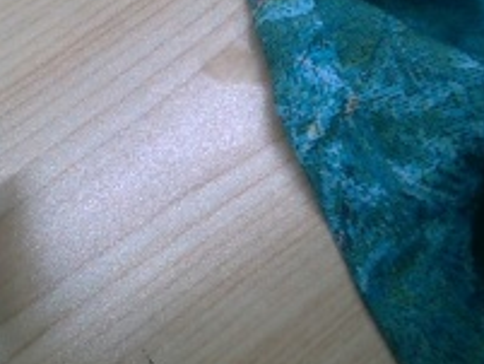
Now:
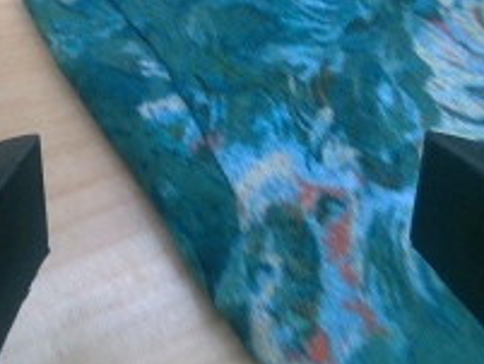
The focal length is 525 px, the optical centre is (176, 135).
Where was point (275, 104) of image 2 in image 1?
out of view
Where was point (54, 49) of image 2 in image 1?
out of view
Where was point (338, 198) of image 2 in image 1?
out of view
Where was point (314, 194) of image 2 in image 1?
out of view
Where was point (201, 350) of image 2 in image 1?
out of view
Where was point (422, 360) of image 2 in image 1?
out of view
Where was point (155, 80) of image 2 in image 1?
out of view
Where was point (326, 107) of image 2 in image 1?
out of view
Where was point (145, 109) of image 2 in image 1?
out of view
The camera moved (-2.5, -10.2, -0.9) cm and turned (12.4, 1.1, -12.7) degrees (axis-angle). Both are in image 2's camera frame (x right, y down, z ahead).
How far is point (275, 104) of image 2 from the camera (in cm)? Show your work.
In image 1: out of view, so can't triangulate
Depth by eye ≈ 18.5 cm
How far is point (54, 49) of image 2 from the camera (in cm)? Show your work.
In image 1: out of view, so can't triangulate
Depth by eye ≈ 19.0 cm
